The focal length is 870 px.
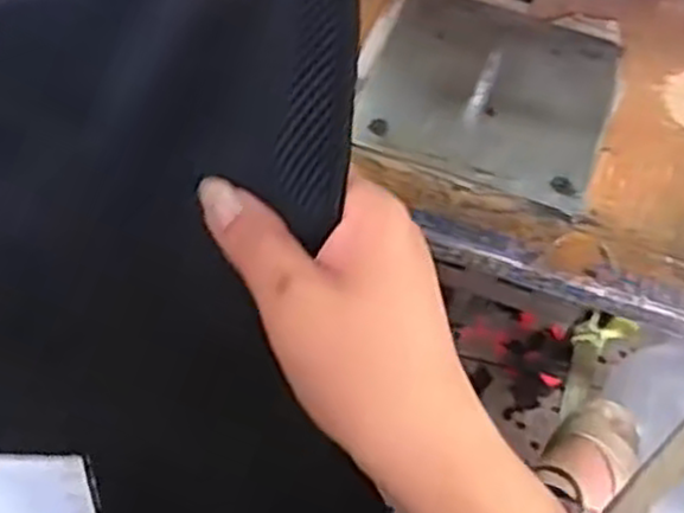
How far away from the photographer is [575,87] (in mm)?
478

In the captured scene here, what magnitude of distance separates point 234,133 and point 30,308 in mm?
138

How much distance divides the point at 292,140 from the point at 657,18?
31.4cm

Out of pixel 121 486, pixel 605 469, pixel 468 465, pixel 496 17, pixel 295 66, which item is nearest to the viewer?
pixel 468 465

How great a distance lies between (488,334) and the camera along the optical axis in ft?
4.12

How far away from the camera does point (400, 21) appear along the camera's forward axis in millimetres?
492

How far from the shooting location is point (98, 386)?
0.40 metres

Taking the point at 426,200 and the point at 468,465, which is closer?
the point at 468,465

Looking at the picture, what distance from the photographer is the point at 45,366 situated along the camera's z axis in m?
0.39

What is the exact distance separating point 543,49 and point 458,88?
61 millimetres

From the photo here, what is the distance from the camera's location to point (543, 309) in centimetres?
125.5

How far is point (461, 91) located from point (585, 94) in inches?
2.68

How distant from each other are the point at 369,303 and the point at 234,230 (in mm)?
58

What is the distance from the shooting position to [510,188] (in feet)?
1.44

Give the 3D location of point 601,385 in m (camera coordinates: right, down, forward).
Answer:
(0.334, 0.167, 1.126)

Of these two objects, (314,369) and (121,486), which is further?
(121,486)

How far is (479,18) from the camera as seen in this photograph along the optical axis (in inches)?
19.74

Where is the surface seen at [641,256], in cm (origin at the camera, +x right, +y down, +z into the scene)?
(14.5, 0.0, 42.4)

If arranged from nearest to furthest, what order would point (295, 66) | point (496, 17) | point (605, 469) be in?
point (295, 66) → point (496, 17) → point (605, 469)

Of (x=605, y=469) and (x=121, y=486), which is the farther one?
(x=605, y=469)

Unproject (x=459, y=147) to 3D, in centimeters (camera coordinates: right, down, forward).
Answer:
(6.0, -5.6, 44.9)

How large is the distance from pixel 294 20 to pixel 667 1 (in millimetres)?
320

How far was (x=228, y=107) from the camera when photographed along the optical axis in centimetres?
31.3
